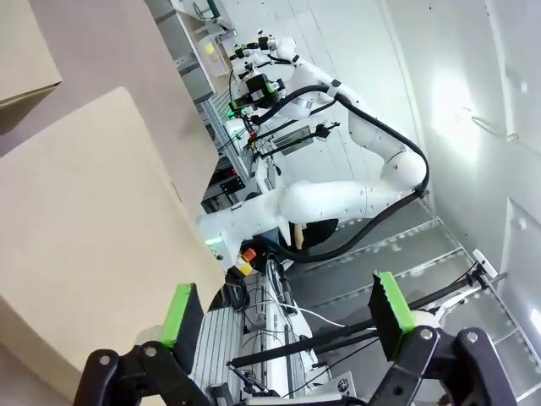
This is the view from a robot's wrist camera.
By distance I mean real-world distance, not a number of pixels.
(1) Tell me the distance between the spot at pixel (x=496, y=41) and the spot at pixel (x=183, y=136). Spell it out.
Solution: two hundred sixteen centimetres
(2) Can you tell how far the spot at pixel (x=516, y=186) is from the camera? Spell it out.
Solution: one hundred eighty-eight centimetres
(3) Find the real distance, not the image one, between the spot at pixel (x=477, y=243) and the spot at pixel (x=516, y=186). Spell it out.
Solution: one hundred two centimetres
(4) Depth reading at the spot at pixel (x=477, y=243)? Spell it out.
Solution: two hundred seventy-one centimetres
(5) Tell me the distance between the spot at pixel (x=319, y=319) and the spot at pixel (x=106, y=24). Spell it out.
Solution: two hundred sixty-seven centimetres
